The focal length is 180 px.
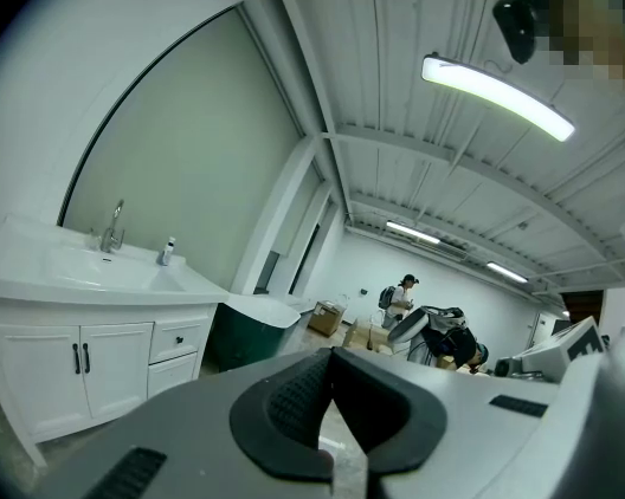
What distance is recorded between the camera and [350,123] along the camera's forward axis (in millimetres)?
1882

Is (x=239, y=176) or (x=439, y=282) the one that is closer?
(x=239, y=176)

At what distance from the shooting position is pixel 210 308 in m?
0.80

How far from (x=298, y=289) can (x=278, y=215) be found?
184.6 centimetres

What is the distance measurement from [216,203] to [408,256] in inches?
160.44

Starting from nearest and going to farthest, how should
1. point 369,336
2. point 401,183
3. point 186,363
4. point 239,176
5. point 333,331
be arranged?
point 186,363
point 239,176
point 369,336
point 401,183
point 333,331

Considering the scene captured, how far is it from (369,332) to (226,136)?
2369 mm

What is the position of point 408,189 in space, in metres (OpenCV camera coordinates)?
(1.516, -0.986, 2.562)

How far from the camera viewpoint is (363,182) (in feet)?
9.73

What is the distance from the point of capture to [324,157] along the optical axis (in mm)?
2317

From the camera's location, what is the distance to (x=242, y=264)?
5.944 ft

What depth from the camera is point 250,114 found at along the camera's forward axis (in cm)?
125.9

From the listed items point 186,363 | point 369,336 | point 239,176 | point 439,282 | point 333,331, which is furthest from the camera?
point 439,282

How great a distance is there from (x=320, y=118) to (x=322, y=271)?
2923mm

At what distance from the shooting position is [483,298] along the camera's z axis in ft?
10.66

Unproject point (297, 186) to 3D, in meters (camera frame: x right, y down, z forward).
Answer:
(-0.176, -0.735, 2.033)

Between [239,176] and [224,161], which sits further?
[239,176]

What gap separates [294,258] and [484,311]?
484.2 centimetres

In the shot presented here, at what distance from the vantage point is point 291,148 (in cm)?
192.3

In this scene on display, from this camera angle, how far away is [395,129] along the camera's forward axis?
1683mm

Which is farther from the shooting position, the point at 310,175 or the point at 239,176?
the point at 310,175

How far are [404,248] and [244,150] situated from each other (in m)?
3.90

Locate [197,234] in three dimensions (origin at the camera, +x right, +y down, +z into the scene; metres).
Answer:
(-0.879, -0.124, 1.256)
